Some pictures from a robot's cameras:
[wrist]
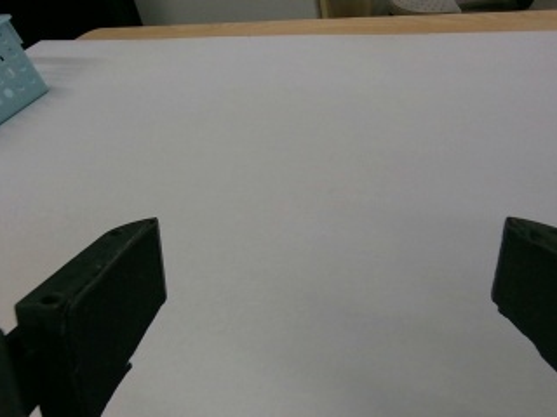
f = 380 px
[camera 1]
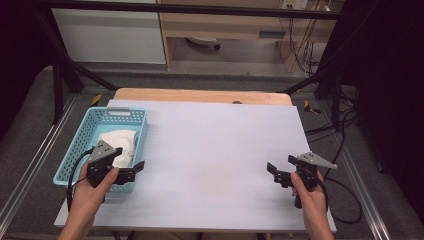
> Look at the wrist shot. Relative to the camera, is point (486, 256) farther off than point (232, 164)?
Nope
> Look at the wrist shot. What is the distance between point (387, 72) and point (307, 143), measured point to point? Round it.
approx 11 cm
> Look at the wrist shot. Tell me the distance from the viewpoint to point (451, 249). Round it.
Around 19 cm.
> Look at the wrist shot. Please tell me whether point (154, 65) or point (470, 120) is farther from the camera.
The farther one is point (154, 65).
